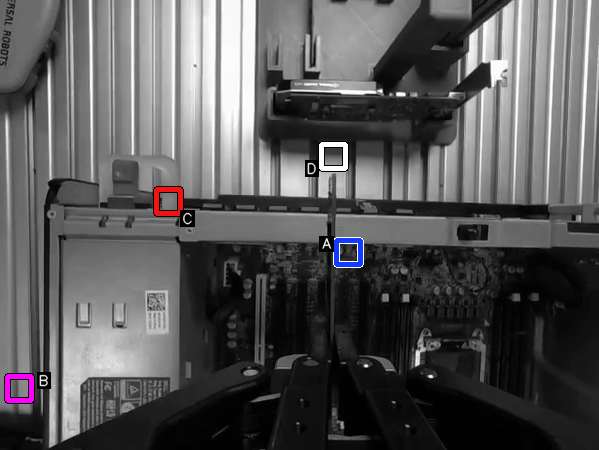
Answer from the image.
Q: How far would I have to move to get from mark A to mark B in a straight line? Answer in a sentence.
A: The estimated distance from mark B to mark A is 35.5 centimetres.
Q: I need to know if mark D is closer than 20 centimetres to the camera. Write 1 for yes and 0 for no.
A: 0
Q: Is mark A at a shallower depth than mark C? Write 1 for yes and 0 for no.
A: 0
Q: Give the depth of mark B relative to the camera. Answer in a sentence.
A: The camera sees mark B at a depth of 36.3 centimetres.
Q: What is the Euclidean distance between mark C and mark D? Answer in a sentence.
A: Mark C and mark D are 20.0 centimetres apart.
